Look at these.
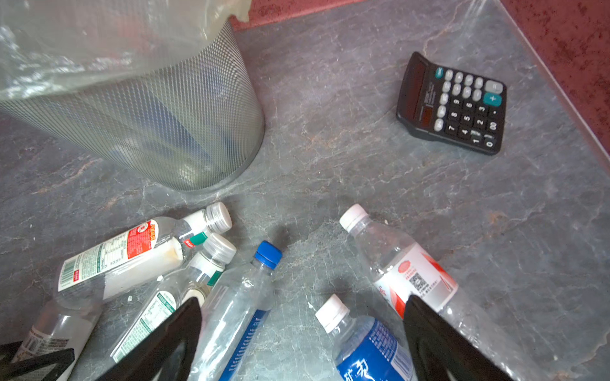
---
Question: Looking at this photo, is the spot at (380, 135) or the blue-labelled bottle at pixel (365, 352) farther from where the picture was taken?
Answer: spot at (380, 135)

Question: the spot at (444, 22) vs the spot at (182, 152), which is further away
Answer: spot at (444, 22)

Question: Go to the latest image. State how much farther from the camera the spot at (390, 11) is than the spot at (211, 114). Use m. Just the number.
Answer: 0.185

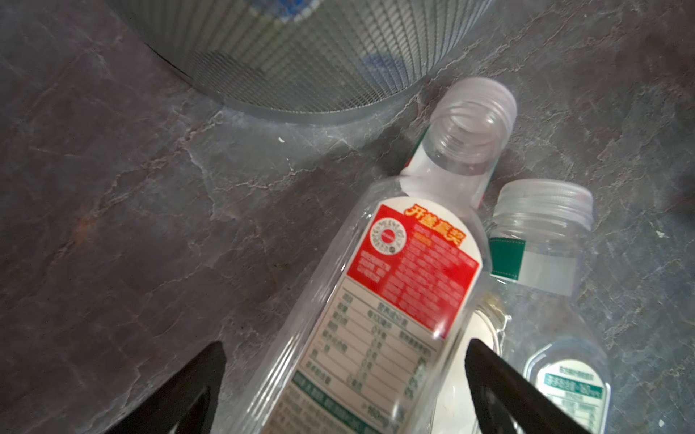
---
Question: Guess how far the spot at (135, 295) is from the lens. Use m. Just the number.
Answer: 0.127

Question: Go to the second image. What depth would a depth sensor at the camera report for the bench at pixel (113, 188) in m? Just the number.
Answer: 0.127

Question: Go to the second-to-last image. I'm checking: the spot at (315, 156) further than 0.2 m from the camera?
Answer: Yes.

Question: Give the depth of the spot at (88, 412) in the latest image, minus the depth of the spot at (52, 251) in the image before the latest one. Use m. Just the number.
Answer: -0.231

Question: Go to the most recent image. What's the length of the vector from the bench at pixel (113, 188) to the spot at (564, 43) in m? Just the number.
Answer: 0.299

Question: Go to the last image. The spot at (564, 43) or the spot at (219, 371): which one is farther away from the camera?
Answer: spot at (564, 43)

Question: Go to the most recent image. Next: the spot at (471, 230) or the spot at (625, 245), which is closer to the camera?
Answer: spot at (471, 230)

